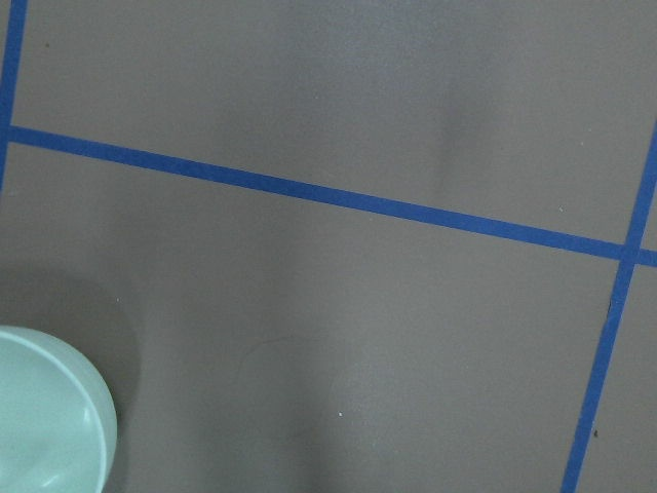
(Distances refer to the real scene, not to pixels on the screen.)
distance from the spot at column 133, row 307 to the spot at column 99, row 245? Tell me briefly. ~4.5 cm
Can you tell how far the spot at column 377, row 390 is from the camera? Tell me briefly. I'd say 30.8 cm.
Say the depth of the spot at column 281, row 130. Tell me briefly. It's 29.1 cm away.
